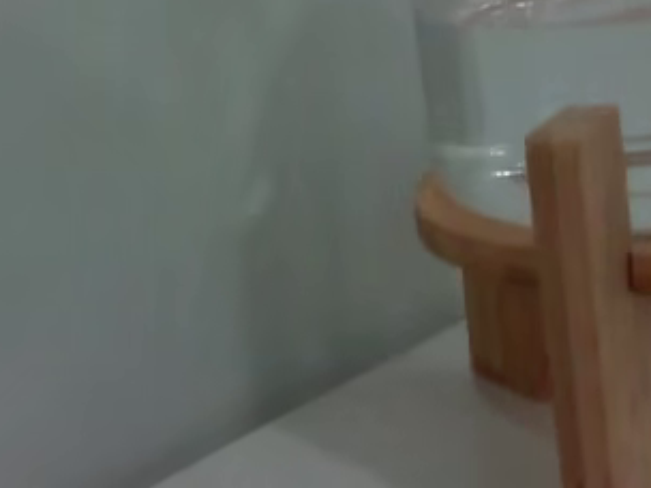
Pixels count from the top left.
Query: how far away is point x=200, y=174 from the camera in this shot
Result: 487 mm.
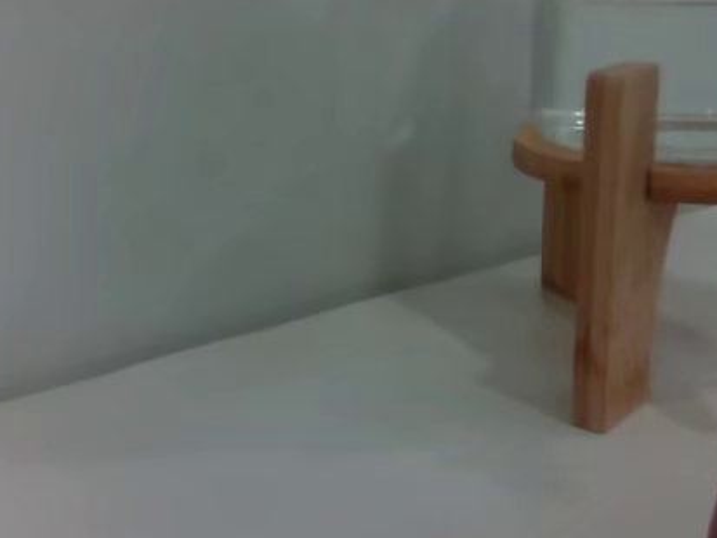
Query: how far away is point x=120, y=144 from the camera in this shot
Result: 465 mm.
